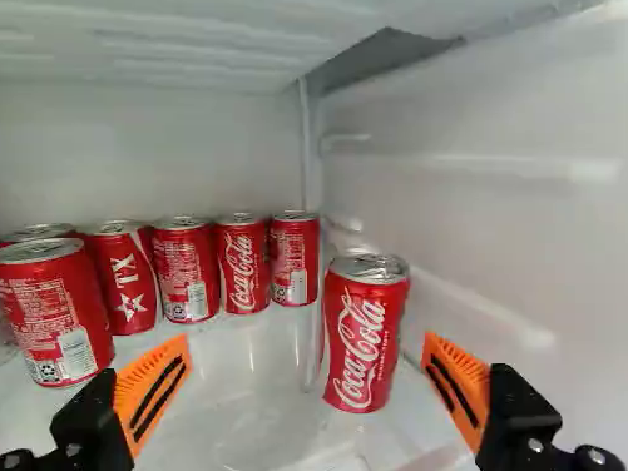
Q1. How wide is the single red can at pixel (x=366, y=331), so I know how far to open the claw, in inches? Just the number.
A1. 1.7

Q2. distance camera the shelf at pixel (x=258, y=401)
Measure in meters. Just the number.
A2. 0.403

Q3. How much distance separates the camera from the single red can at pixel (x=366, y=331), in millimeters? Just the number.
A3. 176

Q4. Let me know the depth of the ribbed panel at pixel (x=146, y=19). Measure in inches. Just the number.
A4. 5.4

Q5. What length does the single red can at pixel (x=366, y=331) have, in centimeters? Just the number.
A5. 10.6

